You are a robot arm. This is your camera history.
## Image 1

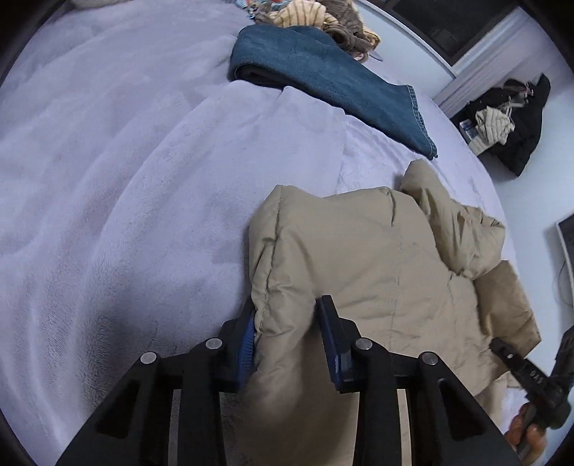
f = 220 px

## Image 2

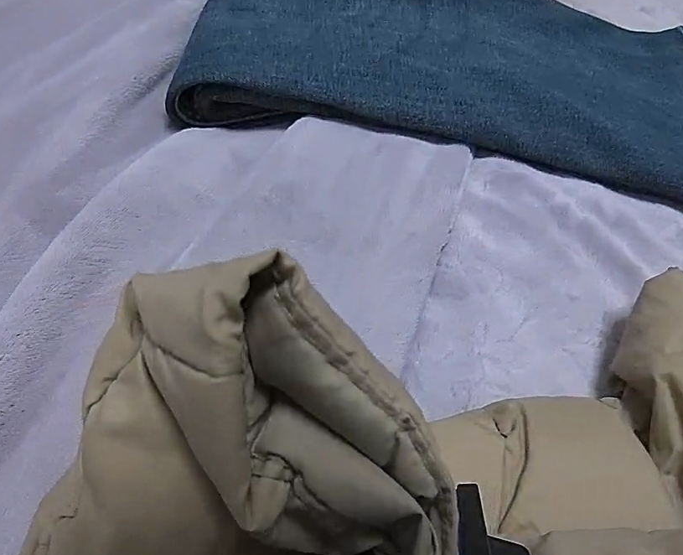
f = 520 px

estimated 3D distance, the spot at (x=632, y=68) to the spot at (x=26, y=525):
19.1 in
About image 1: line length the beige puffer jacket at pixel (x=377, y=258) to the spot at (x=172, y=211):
5.5 in
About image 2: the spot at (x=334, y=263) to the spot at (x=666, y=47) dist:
15.1 in
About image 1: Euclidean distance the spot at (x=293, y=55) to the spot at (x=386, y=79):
22.4 in
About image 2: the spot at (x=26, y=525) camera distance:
5.5 in
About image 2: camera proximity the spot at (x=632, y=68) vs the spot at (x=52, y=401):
The spot at (x=52, y=401)
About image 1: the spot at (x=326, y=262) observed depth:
5.1 in
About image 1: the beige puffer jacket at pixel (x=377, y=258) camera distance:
5.8 in
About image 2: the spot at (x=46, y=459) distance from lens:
6.1 in
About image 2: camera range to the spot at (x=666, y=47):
14.6 in
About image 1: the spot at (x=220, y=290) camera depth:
4.9 in
